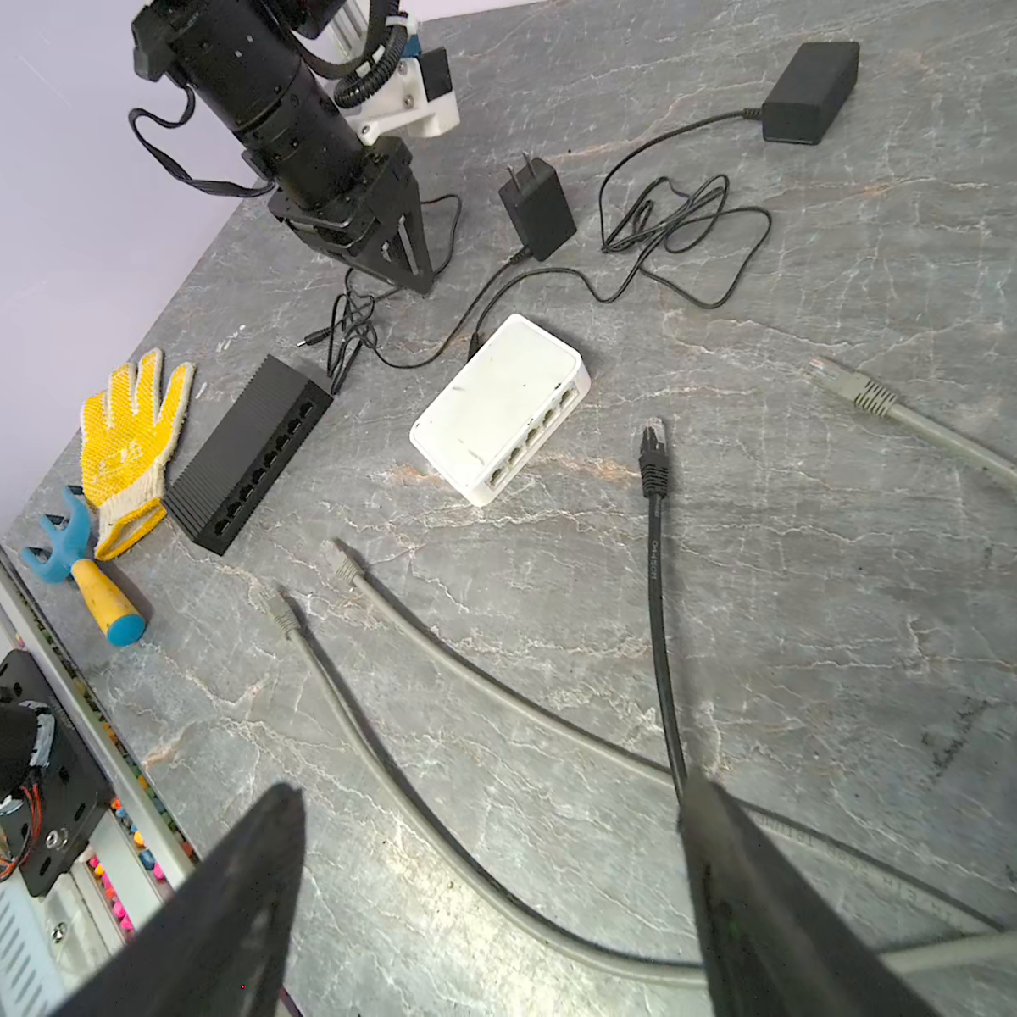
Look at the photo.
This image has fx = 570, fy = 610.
**Question:** If the robot pushed the white switch at pixel [502, 400] sideways toward the black switch at pixel [251, 447], would it push to the right or left, as seen by the camera?
**Answer:** left

**Question:** If a tape measure were stretched from the white switch at pixel [502, 400] to the black switch at pixel [251, 447], which way would it unroll in the image, left or right?
**Answer:** left

